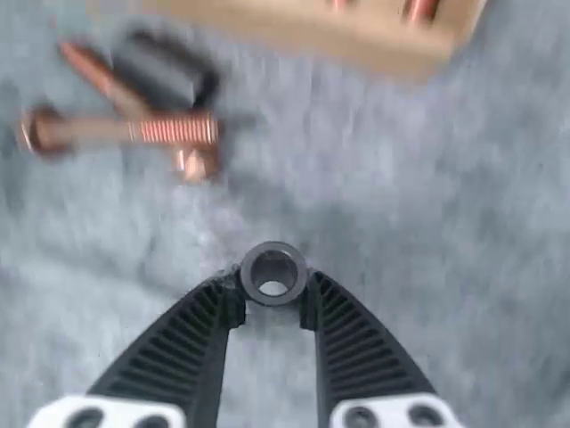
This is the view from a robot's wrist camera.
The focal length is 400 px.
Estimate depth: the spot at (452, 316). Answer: That's 15.2 cm.
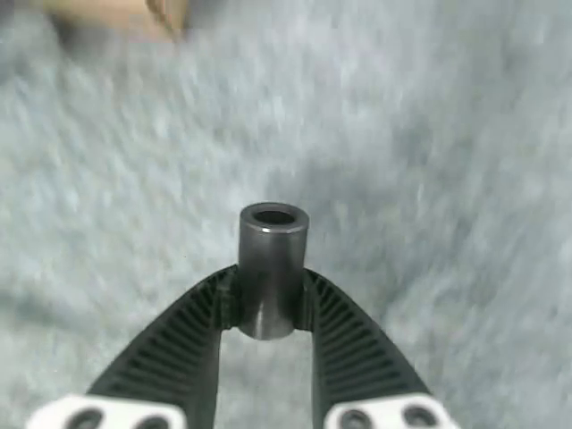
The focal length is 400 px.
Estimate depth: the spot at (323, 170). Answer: That's 14.8 cm.
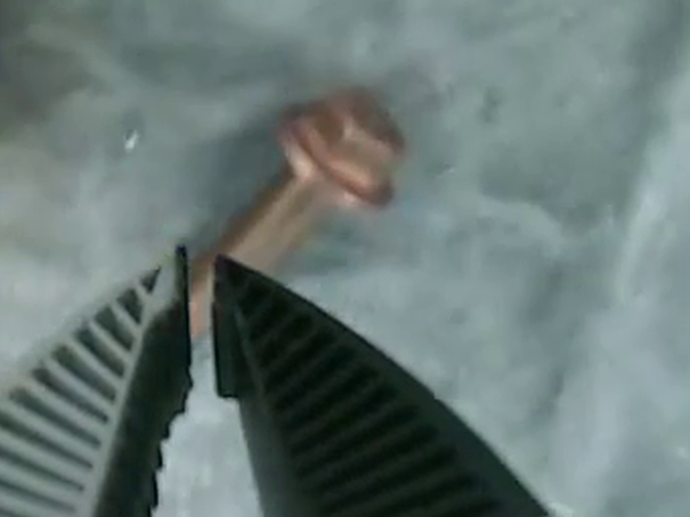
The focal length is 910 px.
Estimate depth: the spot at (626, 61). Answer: That's 13.3 cm.
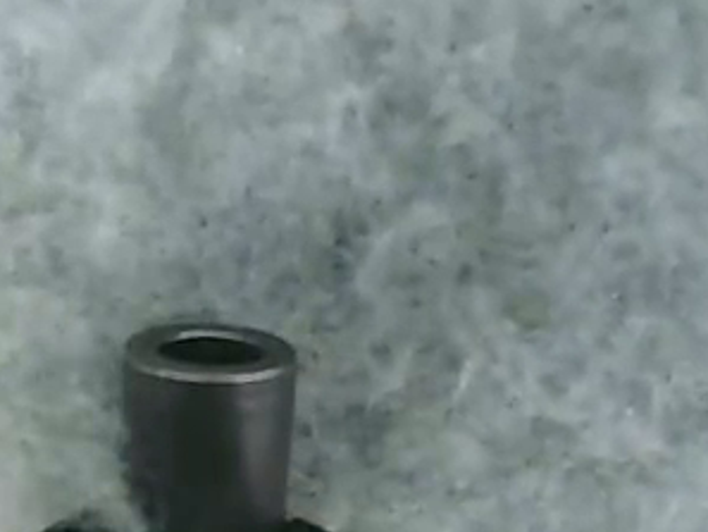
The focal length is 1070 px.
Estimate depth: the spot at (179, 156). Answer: That's 12.0 cm.
